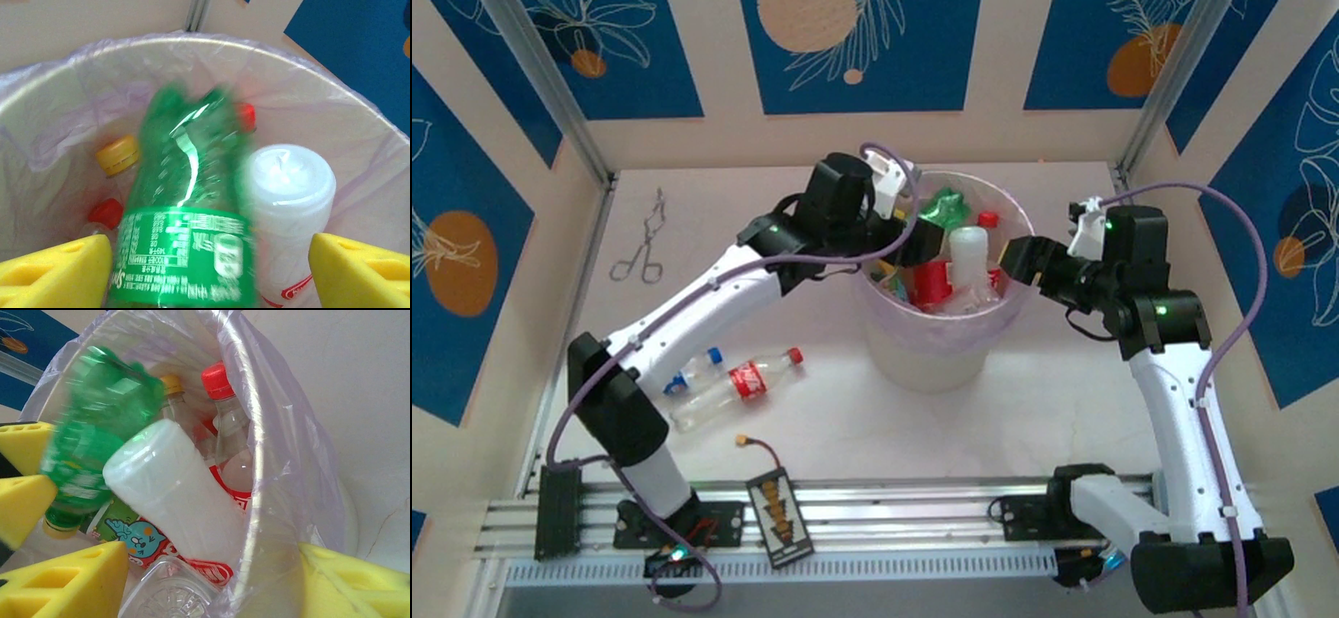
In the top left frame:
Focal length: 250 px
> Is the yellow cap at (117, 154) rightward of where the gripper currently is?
no
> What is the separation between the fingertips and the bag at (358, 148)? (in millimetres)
159 millimetres
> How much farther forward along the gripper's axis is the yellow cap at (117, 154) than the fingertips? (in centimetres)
8 centimetres
